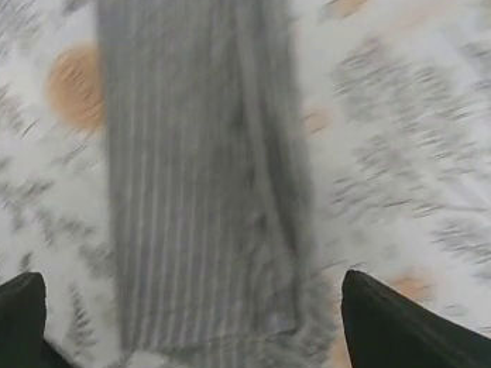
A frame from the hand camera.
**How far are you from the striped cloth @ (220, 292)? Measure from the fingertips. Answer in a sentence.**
The fingertips are 12.8 centimeters from the striped cloth @ (220, 292).

